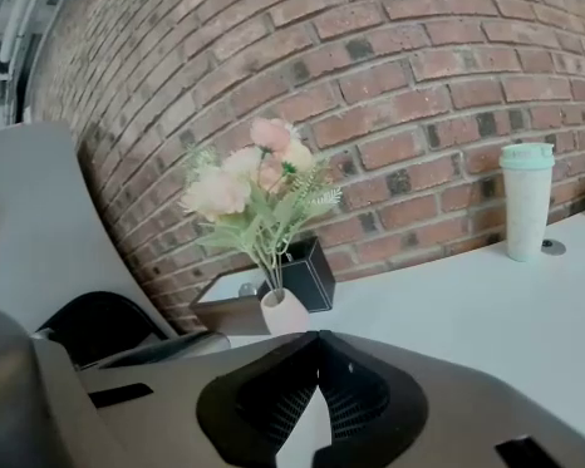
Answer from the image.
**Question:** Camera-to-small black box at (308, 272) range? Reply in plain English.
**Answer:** Estimated at 30.9 cm.

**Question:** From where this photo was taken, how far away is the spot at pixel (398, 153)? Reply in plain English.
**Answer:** Looks like 27.6 cm.

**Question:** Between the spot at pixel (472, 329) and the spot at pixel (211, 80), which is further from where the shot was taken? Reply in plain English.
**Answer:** It would be the spot at pixel (211, 80).

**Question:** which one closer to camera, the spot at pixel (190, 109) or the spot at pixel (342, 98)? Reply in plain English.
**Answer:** The spot at pixel (342, 98), it seems.

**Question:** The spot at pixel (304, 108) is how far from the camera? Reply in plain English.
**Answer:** Somewhere near 28.7 cm.

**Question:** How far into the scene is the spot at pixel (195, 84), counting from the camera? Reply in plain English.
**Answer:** Close to 31.0 cm.

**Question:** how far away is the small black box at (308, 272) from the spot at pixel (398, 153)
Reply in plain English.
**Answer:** That's roughly 25.4 cm.

